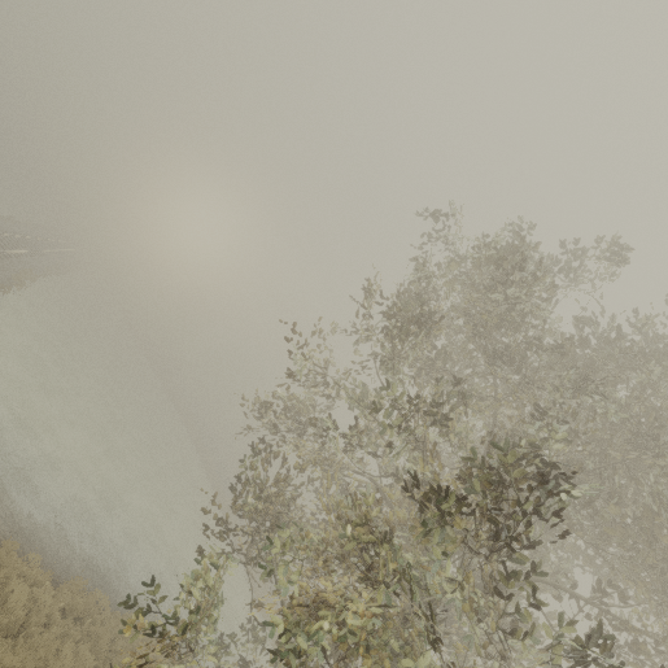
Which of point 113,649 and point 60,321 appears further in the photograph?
point 60,321

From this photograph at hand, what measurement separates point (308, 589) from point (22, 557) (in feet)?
37.9

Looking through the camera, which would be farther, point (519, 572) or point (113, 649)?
point (113, 649)

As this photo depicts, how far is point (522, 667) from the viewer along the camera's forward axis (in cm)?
705

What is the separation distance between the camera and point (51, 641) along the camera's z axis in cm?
1118

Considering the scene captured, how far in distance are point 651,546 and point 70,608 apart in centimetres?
1506

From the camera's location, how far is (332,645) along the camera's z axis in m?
10.0

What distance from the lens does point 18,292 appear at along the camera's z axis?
31.6 meters

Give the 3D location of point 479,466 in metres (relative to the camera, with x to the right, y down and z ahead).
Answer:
(1.76, 1.57, 4.99)

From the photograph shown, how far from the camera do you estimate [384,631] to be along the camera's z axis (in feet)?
17.5

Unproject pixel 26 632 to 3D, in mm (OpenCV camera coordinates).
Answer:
(-7346, 7132, 10851)

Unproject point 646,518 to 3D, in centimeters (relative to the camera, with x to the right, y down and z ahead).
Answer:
(598, 348, 782)

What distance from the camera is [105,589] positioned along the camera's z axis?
614 inches

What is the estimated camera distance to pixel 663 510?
24.6ft

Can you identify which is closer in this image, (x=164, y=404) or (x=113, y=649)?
(x=113, y=649)

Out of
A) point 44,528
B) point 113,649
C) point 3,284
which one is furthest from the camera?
point 3,284

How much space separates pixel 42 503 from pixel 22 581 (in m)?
4.24

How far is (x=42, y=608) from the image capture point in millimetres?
11674

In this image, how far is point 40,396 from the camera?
23.0 meters

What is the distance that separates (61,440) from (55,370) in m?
8.75

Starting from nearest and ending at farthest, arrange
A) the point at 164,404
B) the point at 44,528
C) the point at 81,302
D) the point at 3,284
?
the point at 44,528 → the point at 3,284 → the point at 81,302 → the point at 164,404
